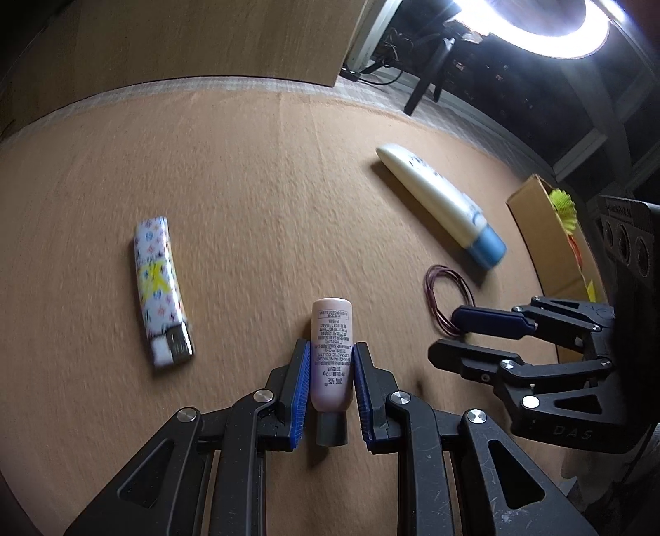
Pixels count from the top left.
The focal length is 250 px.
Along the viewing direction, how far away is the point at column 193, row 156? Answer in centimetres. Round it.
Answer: Approximately 17 centimetres.
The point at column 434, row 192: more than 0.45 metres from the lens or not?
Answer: No.
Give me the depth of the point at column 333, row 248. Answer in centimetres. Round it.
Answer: Approximately 17 centimetres.
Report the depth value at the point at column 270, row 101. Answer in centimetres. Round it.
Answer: Approximately 22 centimetres.
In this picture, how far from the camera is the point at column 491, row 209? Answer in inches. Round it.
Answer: Approximately 11 inches.
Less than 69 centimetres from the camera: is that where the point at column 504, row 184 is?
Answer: Yes.
